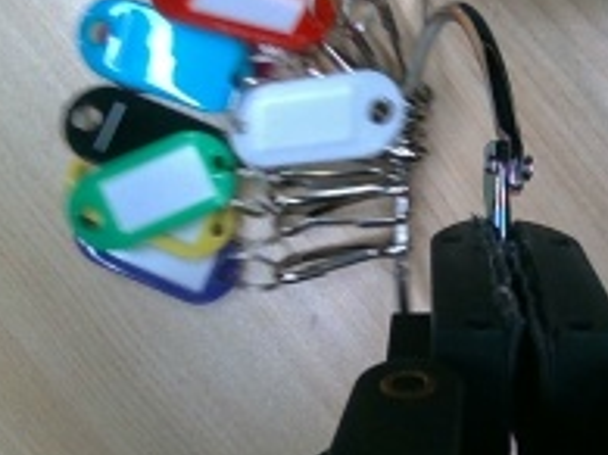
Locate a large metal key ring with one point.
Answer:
(491,76)

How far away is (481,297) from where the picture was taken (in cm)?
8.5

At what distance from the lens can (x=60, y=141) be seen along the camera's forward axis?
20.7 cm

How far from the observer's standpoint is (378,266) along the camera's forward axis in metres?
0.192

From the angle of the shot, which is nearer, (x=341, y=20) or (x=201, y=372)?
(x=341, y=20)

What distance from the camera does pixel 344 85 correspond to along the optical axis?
0.559ft

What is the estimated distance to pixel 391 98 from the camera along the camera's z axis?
0.168 m

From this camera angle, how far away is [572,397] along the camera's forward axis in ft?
0.242

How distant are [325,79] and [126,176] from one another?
0.059 meters

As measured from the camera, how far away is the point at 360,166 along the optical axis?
18.5 centimetres

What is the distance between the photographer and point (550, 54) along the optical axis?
17.4 centimetres

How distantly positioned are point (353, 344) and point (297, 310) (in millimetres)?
19

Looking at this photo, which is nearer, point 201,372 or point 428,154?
point 428,154

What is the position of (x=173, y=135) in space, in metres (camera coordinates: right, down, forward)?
(-0.033, -0.024, 0.189)

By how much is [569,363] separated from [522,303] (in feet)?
0.051

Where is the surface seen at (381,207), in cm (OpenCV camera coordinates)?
(2.2, -0.6, 18.9)

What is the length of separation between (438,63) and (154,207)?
0.084m

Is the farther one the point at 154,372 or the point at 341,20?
the point at 154,372
